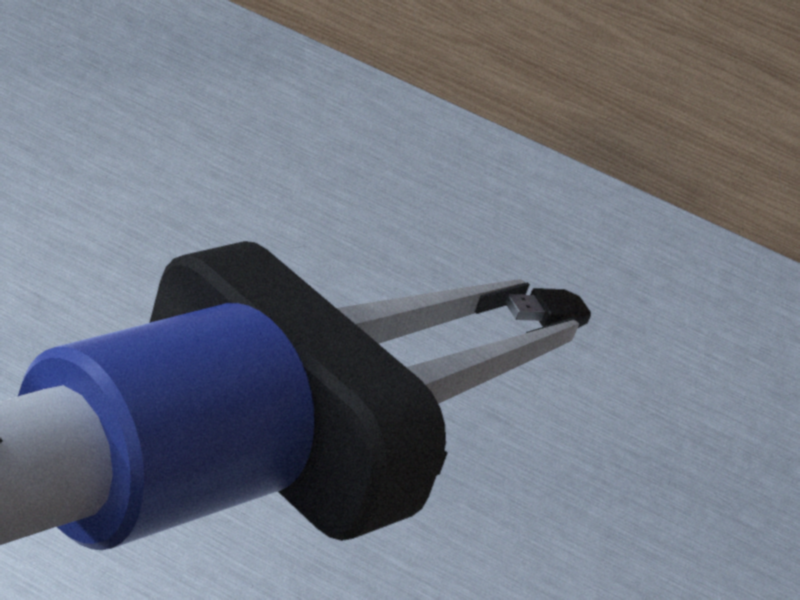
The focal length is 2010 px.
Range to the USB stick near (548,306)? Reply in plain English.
Relative to the camera, the USB stick near (548,306) sits at a depth of 79.7 centimeters.
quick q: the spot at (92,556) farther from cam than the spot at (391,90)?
no
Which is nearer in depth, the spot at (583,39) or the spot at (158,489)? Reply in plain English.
When the spot at (583,39) and the spot at (158,489) are compared by distance to the camera, the closer is the spot at (158,489).
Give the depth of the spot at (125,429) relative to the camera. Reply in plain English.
Along the camera's viewing axis, the spot at (125,429) is 62.1 centimeters out.
